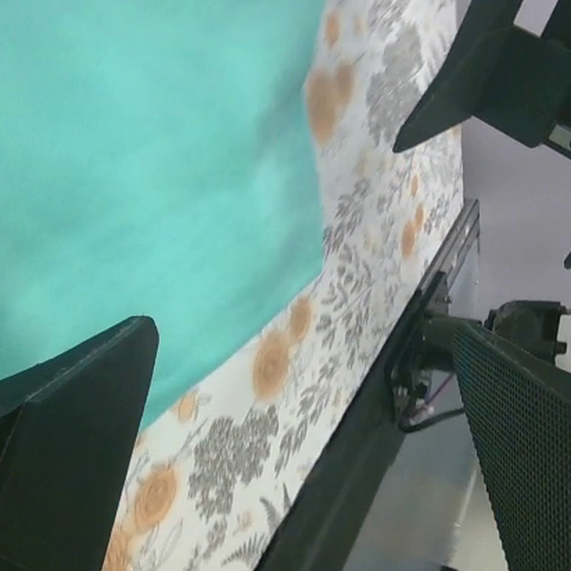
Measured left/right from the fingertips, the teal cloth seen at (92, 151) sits 7.9 centimeters left.
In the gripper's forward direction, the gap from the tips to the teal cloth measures 8.0 centimeters.
